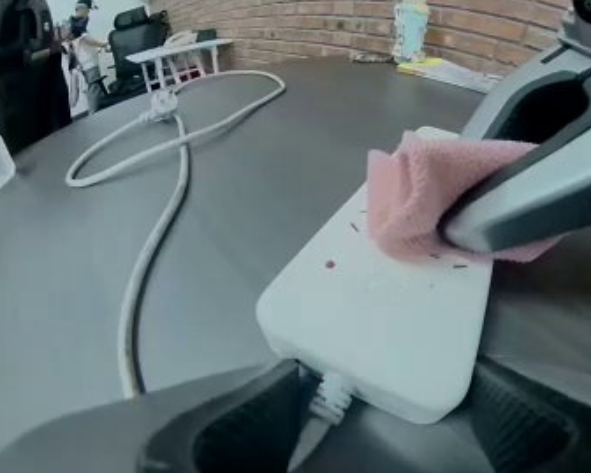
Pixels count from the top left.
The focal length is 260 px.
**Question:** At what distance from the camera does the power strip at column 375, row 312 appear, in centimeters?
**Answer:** 9 centimeters.

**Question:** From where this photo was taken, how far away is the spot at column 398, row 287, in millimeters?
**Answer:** 101 millimeters.

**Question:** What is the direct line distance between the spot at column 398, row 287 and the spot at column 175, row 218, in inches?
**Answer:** 7 inches.

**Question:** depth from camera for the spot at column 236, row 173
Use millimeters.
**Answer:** 242 millimeters.

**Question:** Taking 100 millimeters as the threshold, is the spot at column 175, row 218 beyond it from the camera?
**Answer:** Yep.

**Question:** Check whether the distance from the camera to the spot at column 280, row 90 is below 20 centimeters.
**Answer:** Nope.

